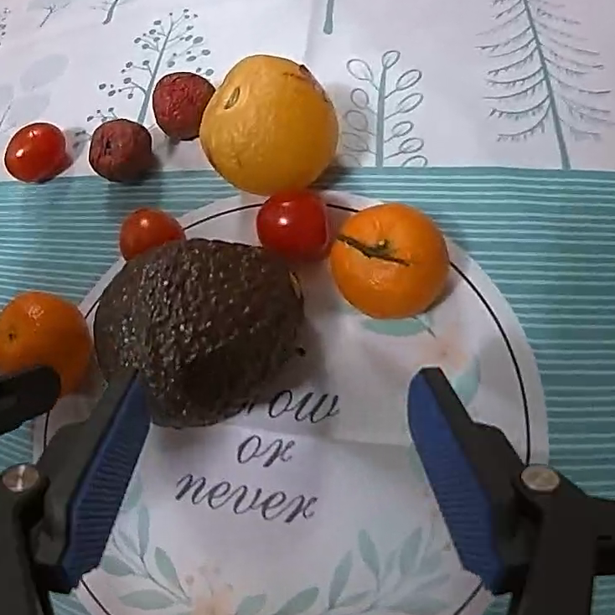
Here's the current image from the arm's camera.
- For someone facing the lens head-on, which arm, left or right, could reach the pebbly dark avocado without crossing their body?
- Right
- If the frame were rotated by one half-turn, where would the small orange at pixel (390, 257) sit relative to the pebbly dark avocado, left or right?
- Left
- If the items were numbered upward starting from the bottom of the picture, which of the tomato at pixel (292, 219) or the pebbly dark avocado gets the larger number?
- The tomato
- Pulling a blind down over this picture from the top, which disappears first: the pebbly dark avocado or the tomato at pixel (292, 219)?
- The tomato
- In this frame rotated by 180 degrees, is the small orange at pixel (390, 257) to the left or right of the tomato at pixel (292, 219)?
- Left
